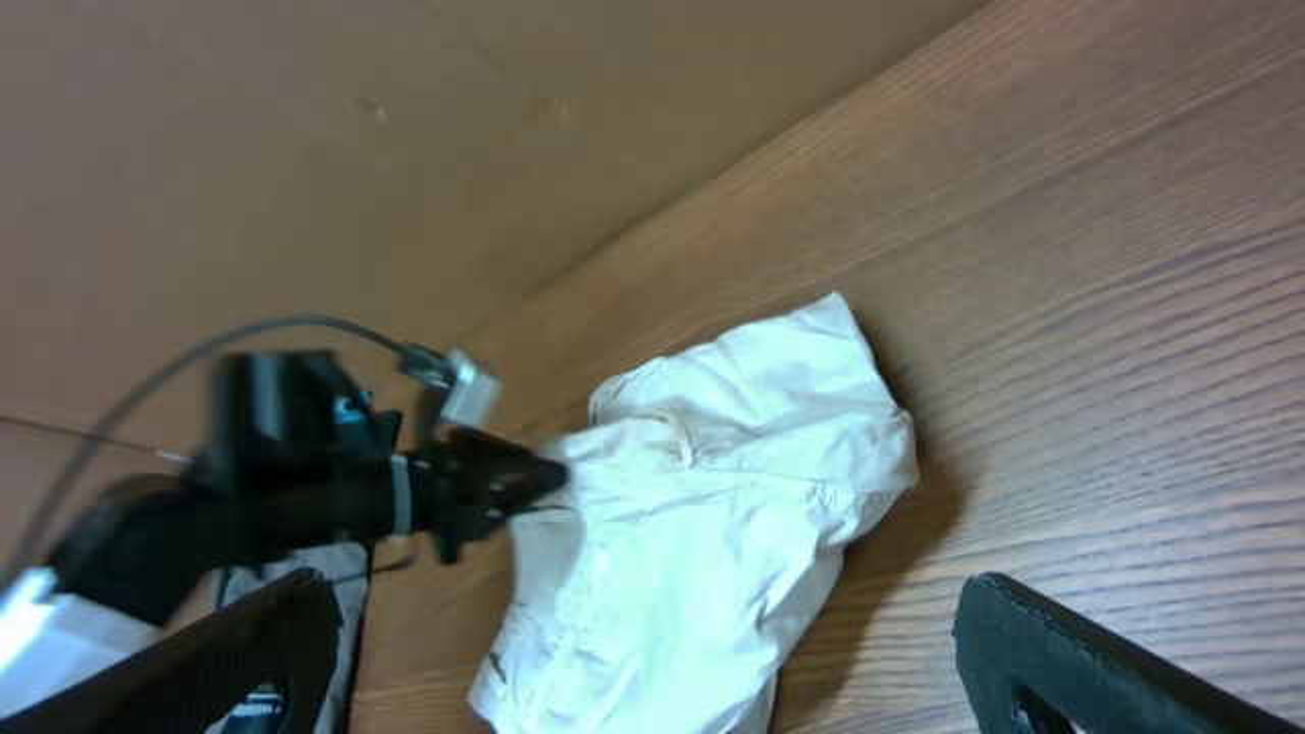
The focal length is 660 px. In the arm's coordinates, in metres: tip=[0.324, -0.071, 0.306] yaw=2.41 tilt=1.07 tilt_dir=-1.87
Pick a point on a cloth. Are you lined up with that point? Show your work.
Cloth: at (741, 461)
Spot straight below the gripper: (1044, 685)
Error right in the picture ≈ -0.116 m
Error up in the picture ≈ 0.115 m
Picture right, in the arm's axes = (cos(yaw), sin(yaw)) = (cos(2.41), sin(2.41)) = (-0.744, 0.668)
Picture up, in the arm's axes = (-sin(yaw), cos(yaw)) = (-0.668, -0.744)
Move = error right * picture right + error up * picture up = -0.116 * (-0.744, 0.668) + 0.115 * (-0.668, -0.744) = (0.009, -0.163) m
Goal = tip + move = (0.324, -0.071) + (0.009, -0.163) = (0.333, -0.234) m
Length of the move = sqrt(0.009^2 + (-0.163)^2) = 0.163 m
Lined up (within 0.02 m)? 0.163 >= 0.02, so no
